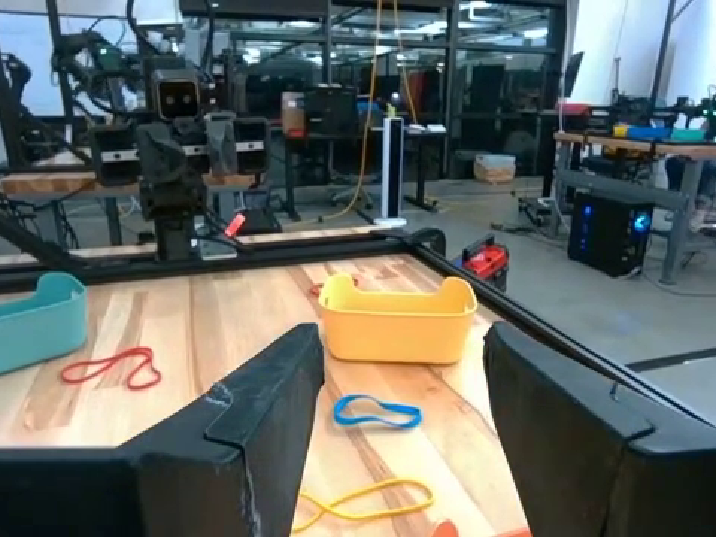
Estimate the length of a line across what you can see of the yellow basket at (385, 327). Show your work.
Physical size ≈ 14.1 cm
Opposite edges: (322, 317), (471, 321)
Size in the image = √((471 − 322)² + (321 − 317)²) = 149 px
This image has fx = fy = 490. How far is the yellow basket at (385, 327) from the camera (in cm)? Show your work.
Depth = focal length × physical size / size in the image = 490 × 14.1 / 149 = 46.4 cm
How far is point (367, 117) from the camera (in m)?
4.248
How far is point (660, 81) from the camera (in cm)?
373.1
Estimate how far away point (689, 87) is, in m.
3.666
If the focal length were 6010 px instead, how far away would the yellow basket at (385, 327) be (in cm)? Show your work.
Depth = focal length × physical size / size in the image = 6010 × 14.1 / 149 = 568.7 cm
